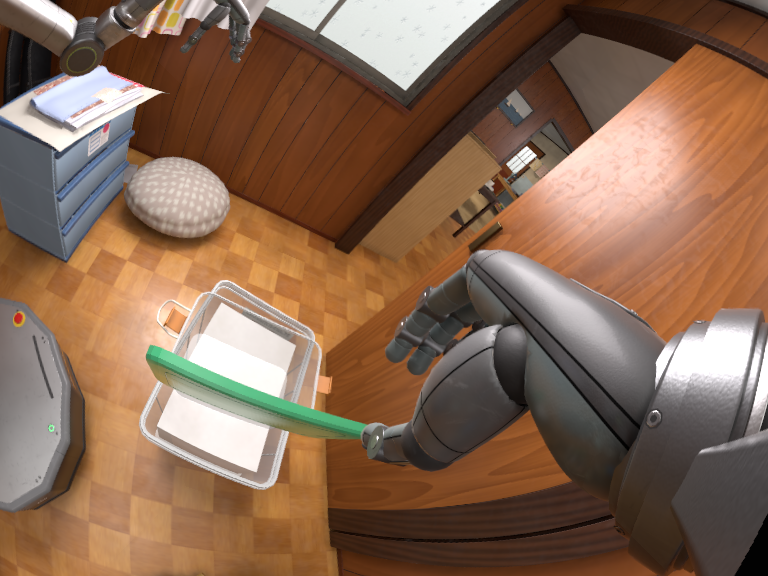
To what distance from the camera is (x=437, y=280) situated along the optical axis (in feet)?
3.02

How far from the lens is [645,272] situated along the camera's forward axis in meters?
0.41

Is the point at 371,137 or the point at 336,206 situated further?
the point at 336,206

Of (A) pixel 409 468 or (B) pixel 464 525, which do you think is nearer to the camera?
(B) pixel 464 525

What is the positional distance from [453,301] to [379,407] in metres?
0.85

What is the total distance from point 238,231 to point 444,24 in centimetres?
146.8

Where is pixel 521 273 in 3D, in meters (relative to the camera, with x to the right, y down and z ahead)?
(0.049, -0.005, 0.097)

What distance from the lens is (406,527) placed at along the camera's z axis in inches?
24.35

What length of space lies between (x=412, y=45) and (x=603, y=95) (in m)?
2.27

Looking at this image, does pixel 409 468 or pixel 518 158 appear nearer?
pixel 409 468

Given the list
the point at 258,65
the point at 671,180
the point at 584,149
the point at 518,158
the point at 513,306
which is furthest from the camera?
the point at 518,158

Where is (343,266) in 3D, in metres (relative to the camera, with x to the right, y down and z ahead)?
(-0.253, -0.134, 1.817)

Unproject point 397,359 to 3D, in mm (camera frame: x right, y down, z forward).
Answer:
(10, 52, 208)

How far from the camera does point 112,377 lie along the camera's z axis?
66.3 cm

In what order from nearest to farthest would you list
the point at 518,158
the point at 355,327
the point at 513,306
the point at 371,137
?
1. the point at 513,306
2. the point at 371,137
3. the point at 355,327
4. the point at 518,158

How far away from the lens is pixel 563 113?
8.997 feet

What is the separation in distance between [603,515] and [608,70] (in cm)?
281.8

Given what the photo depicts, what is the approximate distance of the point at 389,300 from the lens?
6.329 ft

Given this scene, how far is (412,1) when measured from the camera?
2.823 feet

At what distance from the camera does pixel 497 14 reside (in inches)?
33.84

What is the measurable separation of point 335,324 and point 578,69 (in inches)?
125.65

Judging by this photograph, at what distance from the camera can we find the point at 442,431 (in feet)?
0.30

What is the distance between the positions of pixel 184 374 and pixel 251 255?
46.66 inches
